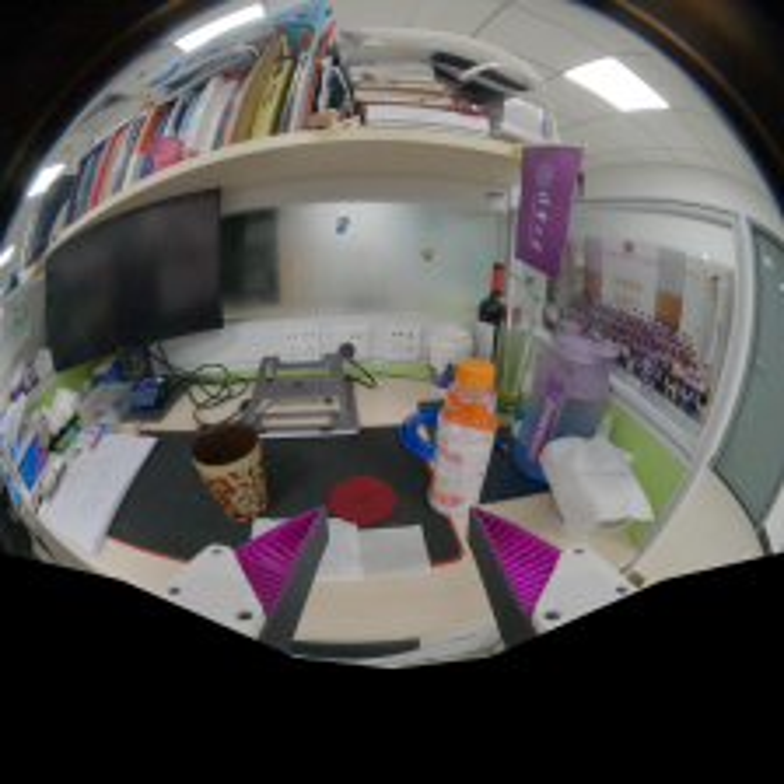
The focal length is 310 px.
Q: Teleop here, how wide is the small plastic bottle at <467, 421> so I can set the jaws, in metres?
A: 0.054m
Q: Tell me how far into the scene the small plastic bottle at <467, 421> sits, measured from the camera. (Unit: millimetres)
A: 287mm
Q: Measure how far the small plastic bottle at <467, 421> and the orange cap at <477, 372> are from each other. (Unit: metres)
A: 0.049m
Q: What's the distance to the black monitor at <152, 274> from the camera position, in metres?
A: 0.453m
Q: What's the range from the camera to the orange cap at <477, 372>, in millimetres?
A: 272mm
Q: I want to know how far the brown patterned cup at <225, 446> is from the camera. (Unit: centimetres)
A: 34.2cm
